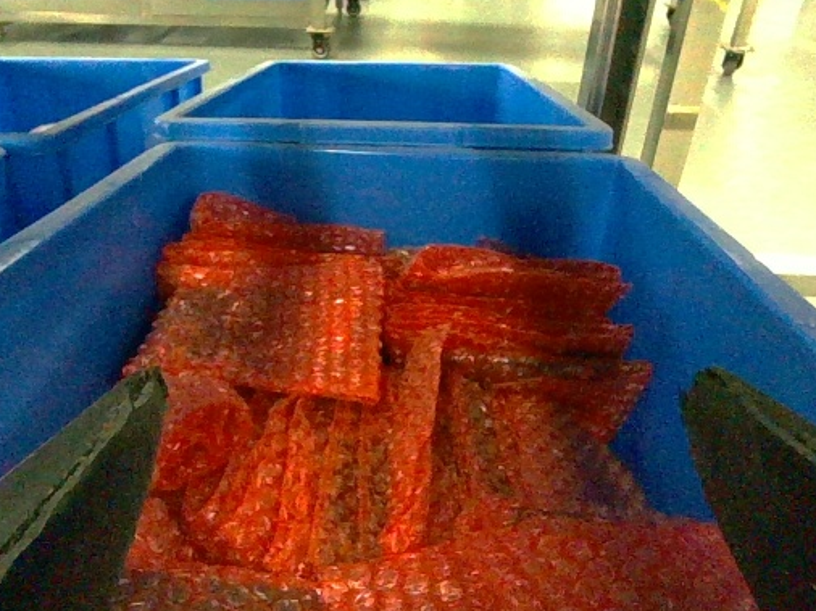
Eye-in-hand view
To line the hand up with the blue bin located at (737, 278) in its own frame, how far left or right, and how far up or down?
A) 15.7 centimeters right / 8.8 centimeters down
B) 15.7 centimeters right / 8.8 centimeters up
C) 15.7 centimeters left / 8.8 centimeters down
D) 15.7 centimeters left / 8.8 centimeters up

A)

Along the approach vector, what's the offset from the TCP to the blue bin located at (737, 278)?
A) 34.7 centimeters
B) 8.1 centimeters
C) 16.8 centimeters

C)

